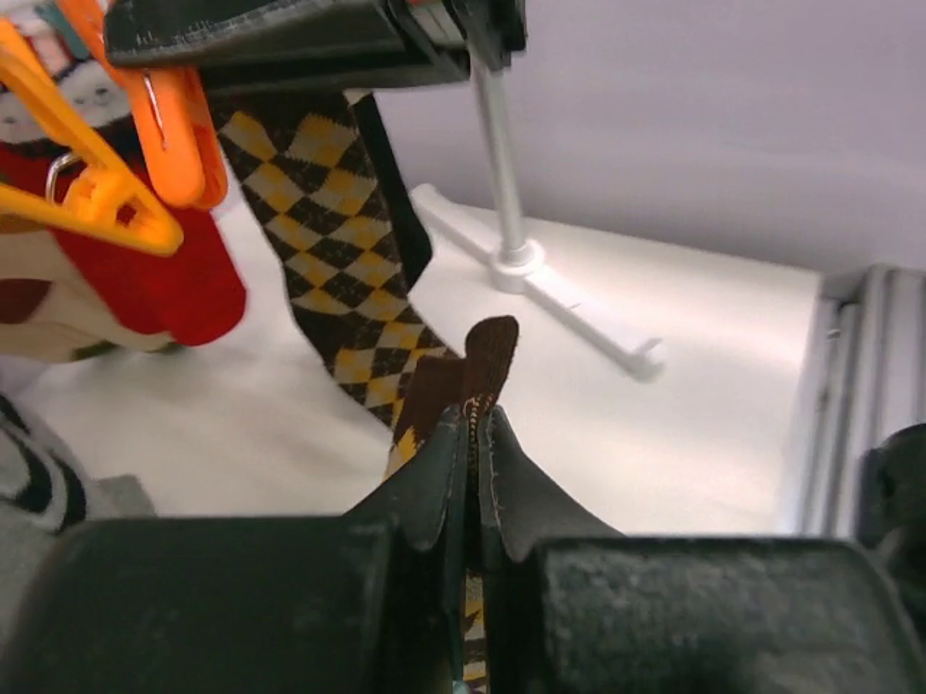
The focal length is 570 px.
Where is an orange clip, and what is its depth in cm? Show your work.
Position in the image: (168, 104)
Edge pixels: (131, 106), (196, 72)
Size in the image = √((196 − 131)² + (106 − 72)²) = 73 px
Real size ≈ 2.0 cm
Depth = focal length × real size / size in the image = 570 × 2.0 / 73 = 15.6 cm
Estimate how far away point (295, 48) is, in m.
0.15
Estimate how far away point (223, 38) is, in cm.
13.9
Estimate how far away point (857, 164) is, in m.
0.48
